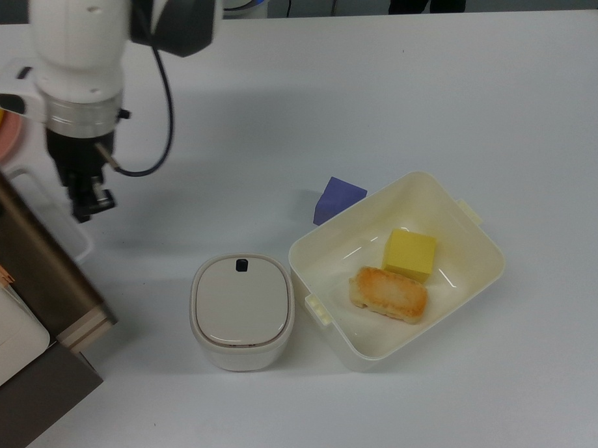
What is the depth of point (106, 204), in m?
0.67
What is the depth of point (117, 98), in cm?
59.0
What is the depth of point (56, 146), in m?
0.62
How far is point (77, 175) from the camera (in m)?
0.67
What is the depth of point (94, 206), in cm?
66.6
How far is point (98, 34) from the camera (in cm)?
51.0
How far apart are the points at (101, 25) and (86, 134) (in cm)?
12.8
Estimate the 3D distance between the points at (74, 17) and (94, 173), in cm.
20.3
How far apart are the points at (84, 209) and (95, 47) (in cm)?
23.9
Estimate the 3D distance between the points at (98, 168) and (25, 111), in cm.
9.8
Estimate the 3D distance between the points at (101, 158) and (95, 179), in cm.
3.3
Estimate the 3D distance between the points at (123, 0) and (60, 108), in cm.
12.3
